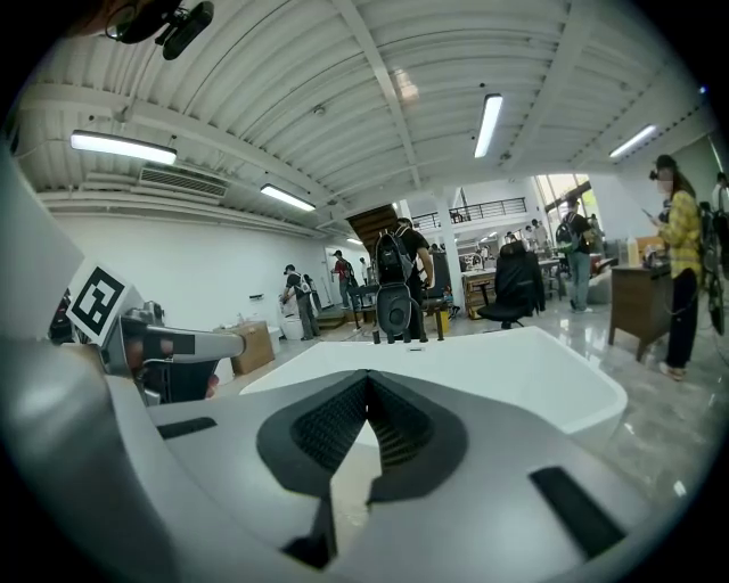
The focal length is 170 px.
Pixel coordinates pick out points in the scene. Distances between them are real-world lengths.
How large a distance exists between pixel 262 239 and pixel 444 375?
3968 millimetres

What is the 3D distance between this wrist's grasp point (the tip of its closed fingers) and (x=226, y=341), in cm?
14.5

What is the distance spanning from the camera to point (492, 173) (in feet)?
8.239

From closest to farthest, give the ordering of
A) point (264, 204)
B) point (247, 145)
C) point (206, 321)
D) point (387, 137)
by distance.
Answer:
point (247, 145)
point (387, 137)
point (206, 321)
point (264, 204)

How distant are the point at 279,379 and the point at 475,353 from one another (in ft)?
3.550

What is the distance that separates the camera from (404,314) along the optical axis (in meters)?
1.386

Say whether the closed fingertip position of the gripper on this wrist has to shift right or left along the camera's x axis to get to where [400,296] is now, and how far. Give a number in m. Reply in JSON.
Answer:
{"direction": "right", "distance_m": 0.295}

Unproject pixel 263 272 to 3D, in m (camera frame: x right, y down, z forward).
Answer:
(-2.141, -0.313, 3.286)

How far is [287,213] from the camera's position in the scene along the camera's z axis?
350.5 cm

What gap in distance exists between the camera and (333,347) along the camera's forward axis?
1.149 m

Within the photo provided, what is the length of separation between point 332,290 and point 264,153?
376.7cm

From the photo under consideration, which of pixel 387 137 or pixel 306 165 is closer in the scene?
pixel 387 137

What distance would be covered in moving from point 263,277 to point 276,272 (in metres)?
0.337

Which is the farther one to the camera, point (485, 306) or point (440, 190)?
point (440, 190)

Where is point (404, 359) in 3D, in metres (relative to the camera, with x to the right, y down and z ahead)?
(0.229, 0.422, 0.955)

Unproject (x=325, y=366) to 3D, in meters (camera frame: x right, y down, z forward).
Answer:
(-0.289, 0.557, 1.140)

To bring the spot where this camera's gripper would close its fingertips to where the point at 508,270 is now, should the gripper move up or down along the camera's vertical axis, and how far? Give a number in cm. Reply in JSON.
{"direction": "up", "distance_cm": 24.7}

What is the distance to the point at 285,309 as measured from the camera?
3491 mm

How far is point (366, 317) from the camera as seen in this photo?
12.215ft

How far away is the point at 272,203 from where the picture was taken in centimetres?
295.1

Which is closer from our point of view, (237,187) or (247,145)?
(247,145)

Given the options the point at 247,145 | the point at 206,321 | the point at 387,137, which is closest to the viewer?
the point at 247,145

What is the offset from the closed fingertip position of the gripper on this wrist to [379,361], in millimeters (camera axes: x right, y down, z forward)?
(92, 404, 905)

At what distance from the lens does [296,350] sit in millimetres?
2721

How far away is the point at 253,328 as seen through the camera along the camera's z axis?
2163 millimetres

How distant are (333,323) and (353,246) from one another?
8.580ft

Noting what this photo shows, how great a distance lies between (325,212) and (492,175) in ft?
12.019
